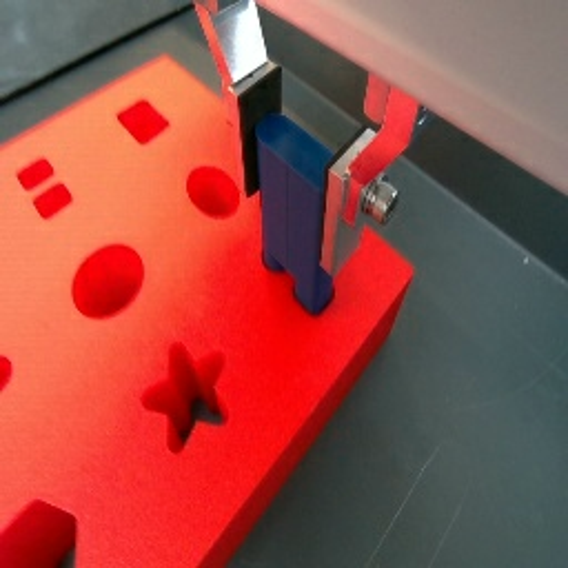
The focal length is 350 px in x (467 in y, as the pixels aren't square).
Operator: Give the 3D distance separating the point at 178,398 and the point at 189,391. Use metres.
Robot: The point at 189,391 lies at a distance from the point at 178,398 of about 0.016 meters.
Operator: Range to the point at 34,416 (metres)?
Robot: Looking through the camera, the point at 34,416 is about 0.146 meters away.
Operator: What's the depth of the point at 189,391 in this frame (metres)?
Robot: Looking through the camera, the point at 189,391 is about 0.187 meters away.
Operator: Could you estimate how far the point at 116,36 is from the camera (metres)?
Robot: The depth of the point at 116,36 is 0.370 meters.
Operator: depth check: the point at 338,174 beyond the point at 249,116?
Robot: No
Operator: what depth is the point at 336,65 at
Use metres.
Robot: The camera sees the point at 336,65 at a depth of 0.315 meters.
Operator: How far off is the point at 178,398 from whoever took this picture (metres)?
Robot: Measured from the camera, the point at 178,398 is 0.172 meters away.
